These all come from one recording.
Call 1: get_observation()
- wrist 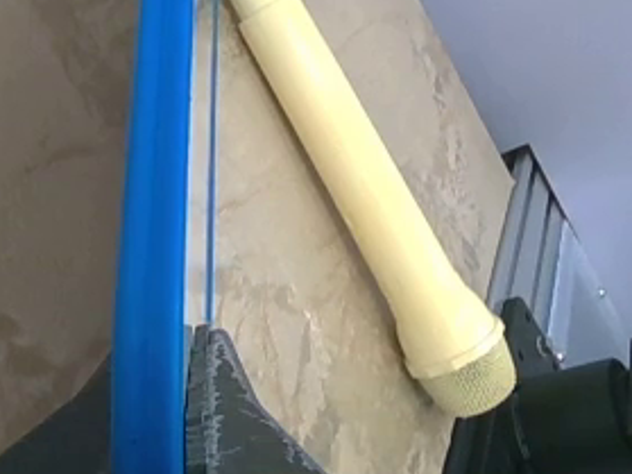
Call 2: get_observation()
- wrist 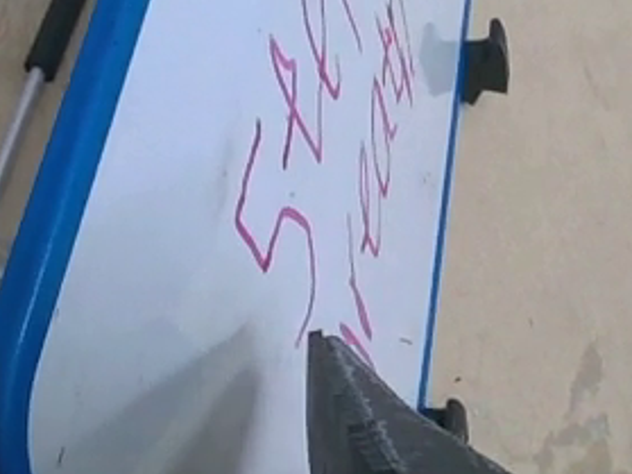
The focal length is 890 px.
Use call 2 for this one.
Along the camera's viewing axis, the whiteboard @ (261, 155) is 15.6 cm out.
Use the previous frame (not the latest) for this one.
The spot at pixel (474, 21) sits 68.4 cm from the camera.
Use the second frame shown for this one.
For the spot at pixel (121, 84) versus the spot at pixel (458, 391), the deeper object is the spot at pixel (458, 391).
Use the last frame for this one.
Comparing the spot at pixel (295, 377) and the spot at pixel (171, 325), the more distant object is the spot at pixel (295, 377).
